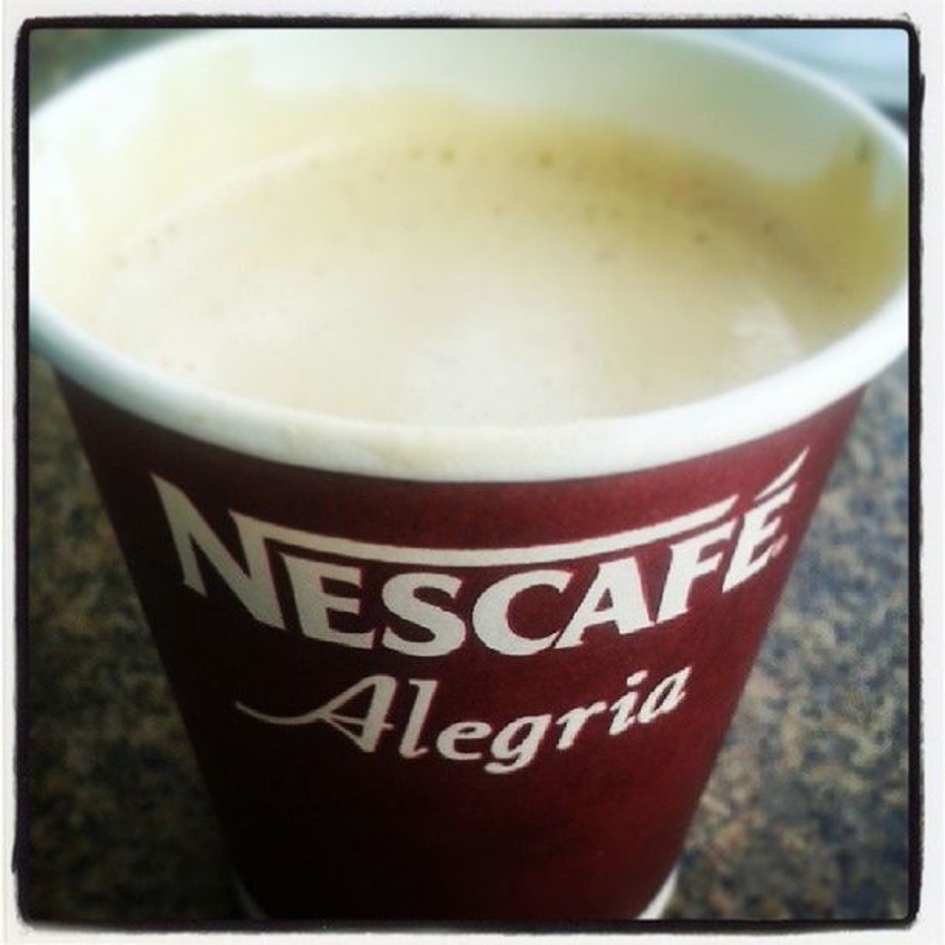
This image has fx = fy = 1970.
Q: which is nearer, the coffee or the white cup rim
A: white cup rim
Q: The white cup rim — how long is it? (Unit: centimetres) Just the number.
A: 6.9
